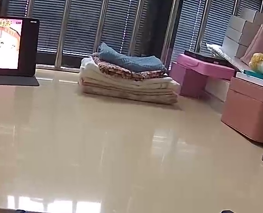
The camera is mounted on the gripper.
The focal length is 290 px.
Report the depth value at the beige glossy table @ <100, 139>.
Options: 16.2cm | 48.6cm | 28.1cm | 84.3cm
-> 48.6cm
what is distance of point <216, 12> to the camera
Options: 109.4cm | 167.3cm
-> 109.4cm
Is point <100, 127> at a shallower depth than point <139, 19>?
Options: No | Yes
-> Yes
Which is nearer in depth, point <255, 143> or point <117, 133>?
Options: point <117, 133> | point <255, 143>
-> point <117, 133>
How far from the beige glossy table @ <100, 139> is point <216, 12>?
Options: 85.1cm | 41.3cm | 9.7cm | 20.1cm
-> 85.1cm
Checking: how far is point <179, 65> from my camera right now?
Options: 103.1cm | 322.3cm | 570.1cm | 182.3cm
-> 103.1cm
